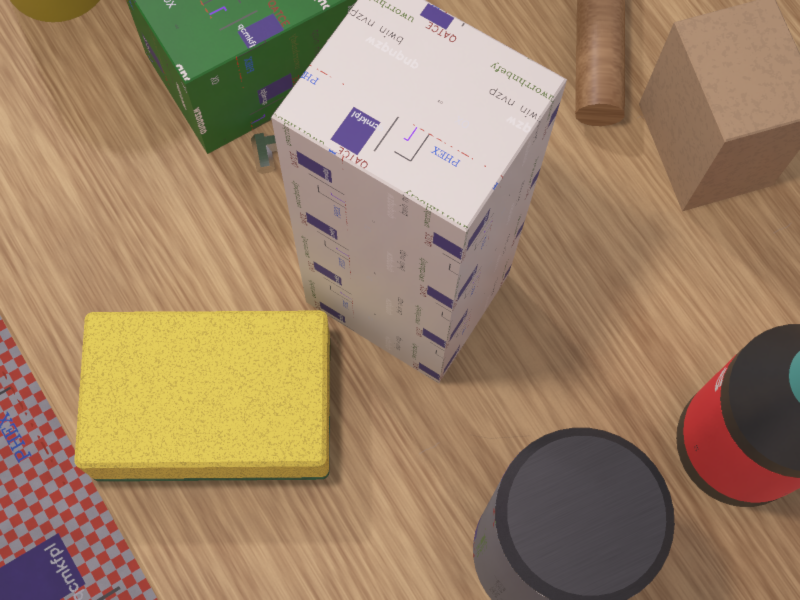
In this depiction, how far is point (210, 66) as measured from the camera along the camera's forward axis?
1.808 ft

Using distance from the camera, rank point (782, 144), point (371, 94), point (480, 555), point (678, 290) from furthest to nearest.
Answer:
point (678, 290) > point (782, 144) > point (480, 555) > point (371, 94)

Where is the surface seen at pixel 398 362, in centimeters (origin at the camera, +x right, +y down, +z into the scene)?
(-0.1, 3.0, 58.8)

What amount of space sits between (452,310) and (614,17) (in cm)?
22.5

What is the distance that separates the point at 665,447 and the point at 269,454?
0.187m

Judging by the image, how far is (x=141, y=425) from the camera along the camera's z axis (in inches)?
21.21

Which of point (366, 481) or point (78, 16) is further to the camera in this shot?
point (78, 16)

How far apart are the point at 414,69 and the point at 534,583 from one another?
0.612 feet

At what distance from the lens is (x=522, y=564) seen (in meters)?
0.440

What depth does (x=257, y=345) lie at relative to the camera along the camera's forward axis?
21.68 inches

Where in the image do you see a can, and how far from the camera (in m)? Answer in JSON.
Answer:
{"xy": [575, 521], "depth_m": 0.444}

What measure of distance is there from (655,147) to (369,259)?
8.40 inches

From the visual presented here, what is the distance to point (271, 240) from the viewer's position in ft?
1.989

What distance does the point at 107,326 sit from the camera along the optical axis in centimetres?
55.3

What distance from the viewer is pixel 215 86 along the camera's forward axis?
56.6cm

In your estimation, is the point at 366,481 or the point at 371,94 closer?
the point at 371,94

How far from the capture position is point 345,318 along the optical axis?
1.900 ft

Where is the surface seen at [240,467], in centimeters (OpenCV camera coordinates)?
(-7.0, 7.3, 53.7)
